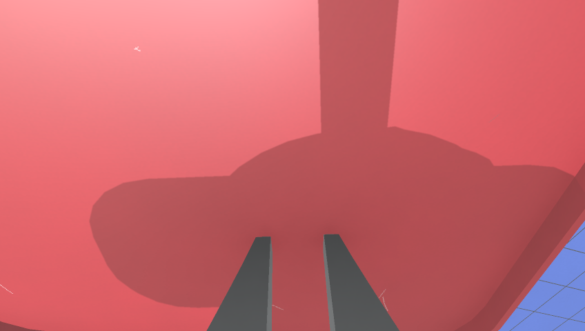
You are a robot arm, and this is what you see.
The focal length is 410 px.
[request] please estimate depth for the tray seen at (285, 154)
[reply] around 4.0in
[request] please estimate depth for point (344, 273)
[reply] around 4.1in
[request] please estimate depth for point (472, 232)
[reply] around 4.8in
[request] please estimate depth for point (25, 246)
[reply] around 4.8in
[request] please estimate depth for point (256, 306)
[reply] around 3.8in
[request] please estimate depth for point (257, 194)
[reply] around 4.4in
